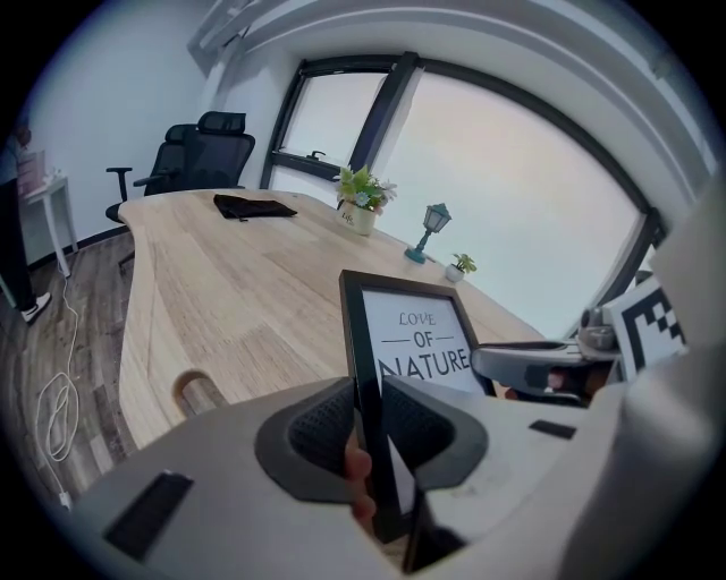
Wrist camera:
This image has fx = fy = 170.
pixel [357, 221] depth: 19.4 in
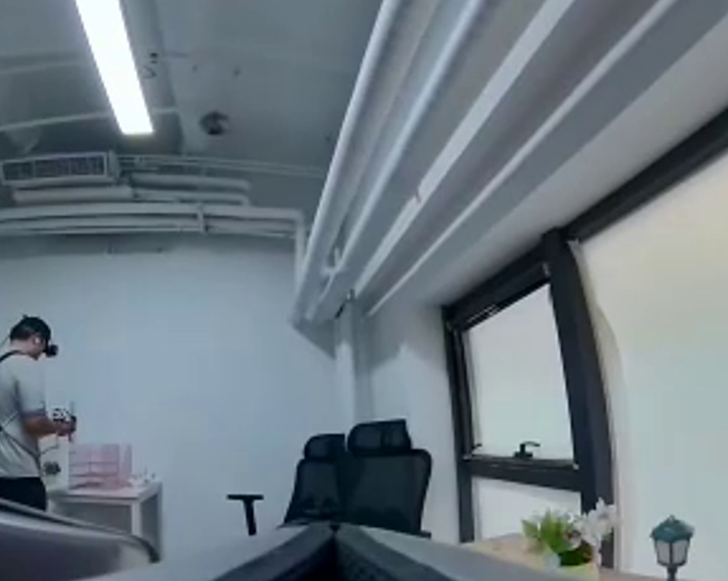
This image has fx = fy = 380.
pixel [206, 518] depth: 91.2 in
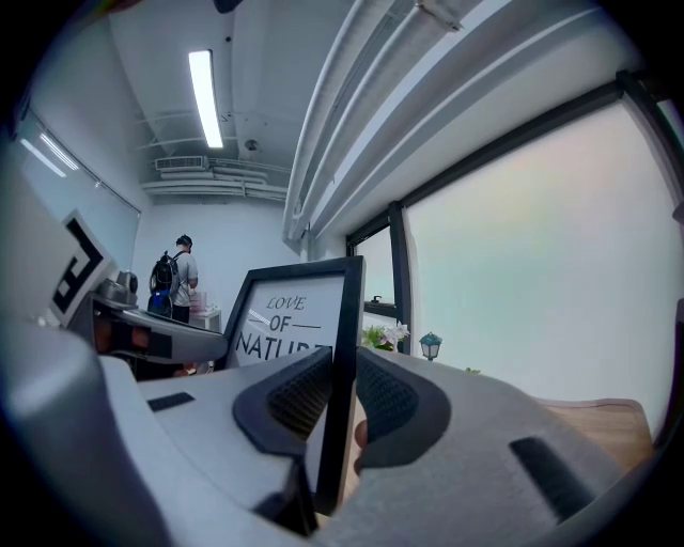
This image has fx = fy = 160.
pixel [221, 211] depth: 93.6 in
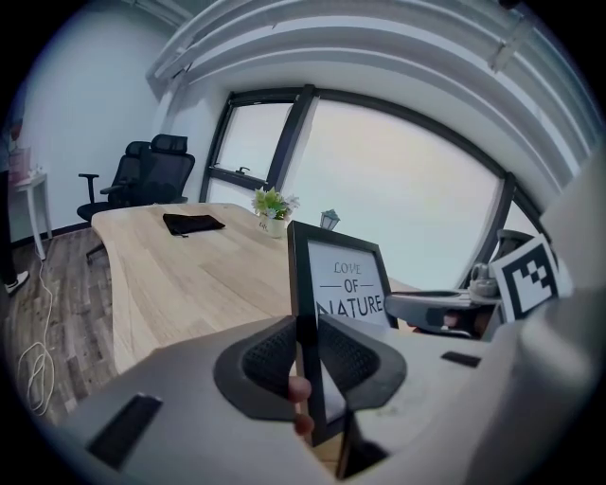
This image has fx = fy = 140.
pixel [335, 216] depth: 21.2 in
